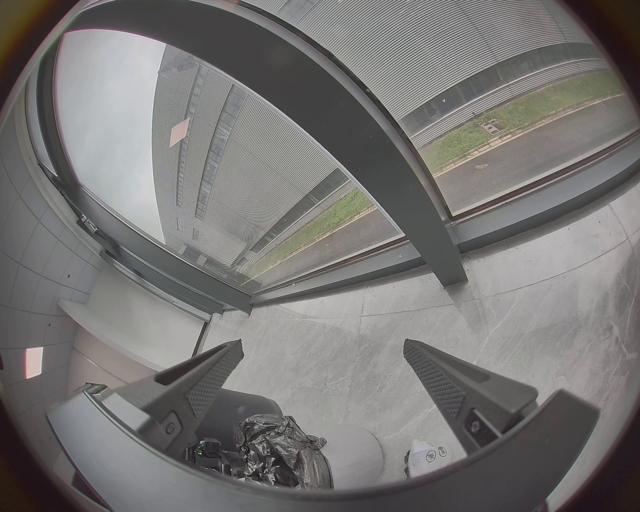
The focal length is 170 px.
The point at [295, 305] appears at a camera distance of 89 centimetres.
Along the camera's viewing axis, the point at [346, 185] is 40 centimetres out.
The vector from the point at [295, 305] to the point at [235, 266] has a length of 43 centimetres.
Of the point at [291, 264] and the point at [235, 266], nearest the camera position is the point at [291, 264].
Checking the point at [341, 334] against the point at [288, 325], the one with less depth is the point at [341, 334].
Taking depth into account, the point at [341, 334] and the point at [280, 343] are 42 centimetres apart.
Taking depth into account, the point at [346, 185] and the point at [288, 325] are 73 centimetres apart.
